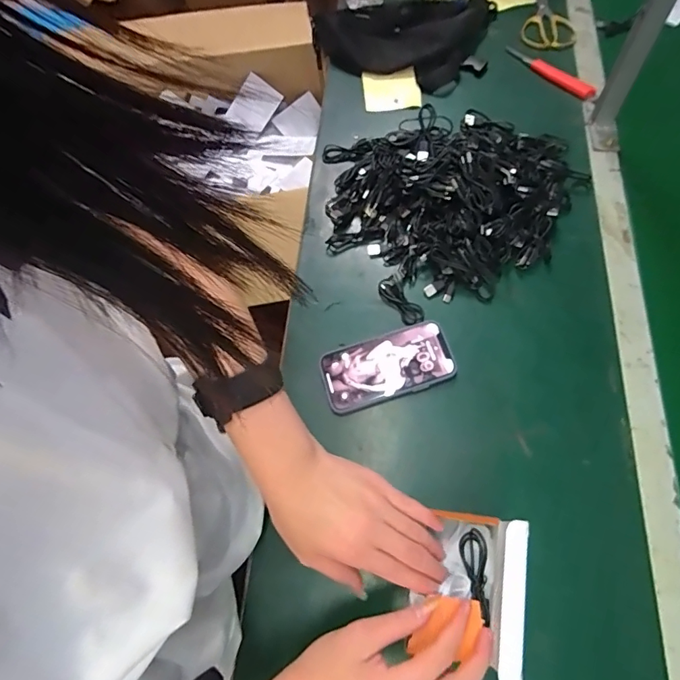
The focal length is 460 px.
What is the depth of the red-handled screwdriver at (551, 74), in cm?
72.8
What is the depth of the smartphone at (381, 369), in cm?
53.5
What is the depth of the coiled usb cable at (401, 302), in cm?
56.6
